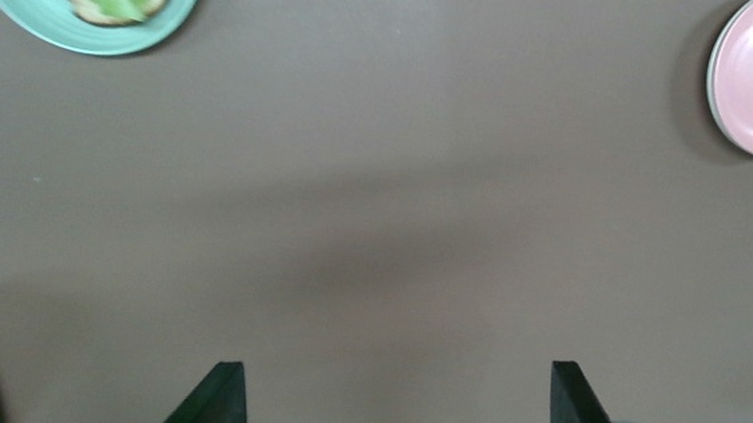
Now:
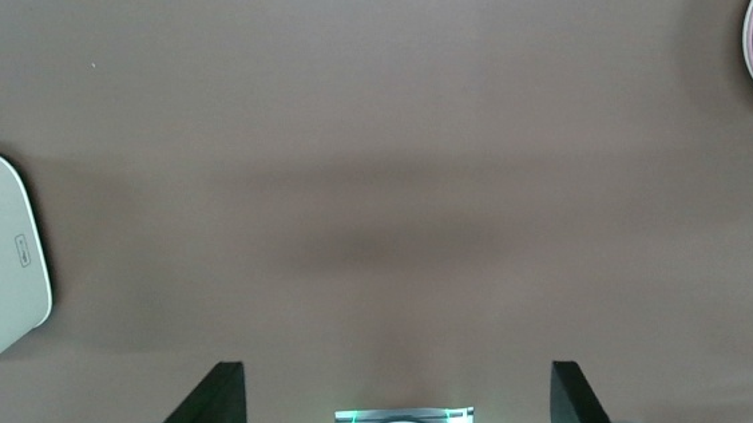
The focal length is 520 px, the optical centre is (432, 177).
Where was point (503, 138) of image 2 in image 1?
[482, 212]
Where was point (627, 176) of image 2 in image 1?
[610, 236]
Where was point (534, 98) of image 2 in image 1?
[509, 169]
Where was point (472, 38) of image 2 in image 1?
[441, 115]
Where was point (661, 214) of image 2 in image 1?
[647, 271]
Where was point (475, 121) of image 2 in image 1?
[452, 198]
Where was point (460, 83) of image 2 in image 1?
[433, 162]
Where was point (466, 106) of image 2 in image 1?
[441, 184]
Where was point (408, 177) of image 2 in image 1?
[388, 262]
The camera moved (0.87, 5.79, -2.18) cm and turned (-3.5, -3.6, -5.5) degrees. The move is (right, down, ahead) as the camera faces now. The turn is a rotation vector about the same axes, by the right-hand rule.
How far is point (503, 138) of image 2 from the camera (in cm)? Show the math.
Match in image 1: (482, 212)
Lens distortion: small
Corrected for the turn = (482, 212) rotated by (3.5, 3.6, 5.5) degrees = (513, 187)
Parallax in y = 187 - 138 = 49 px
Pixels from centre = 187 - 177 = 10 px
Depth = (focal length * move down - pixels from centre * move ahead) / parallax = (520 * 5.79 - 10 * (-2.18)) / 49 = (3010.8 - (-21.8)) / 49 = 3032.6 / 49 = 61.9 cm
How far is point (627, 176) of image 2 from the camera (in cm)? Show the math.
Match in image 1: (610, 236)
Lens distortion: small
Corrected for the turn = (610, 236) rotated by (3.5, 3.6, 5.5) degrees = (641, 224)
Parallax in y = 224 - 176 = 48 px
Pixels from centre = 224 - 177 = 47 px
Depth = (focal length * move down - pixels from centre * move ahead) / parallax = (520 * 5.79 - 47 * (-2.18)) / 48 = (3010.8 - (-102.46)) / 48 = 3113.26 / 48 = 64.9 cm
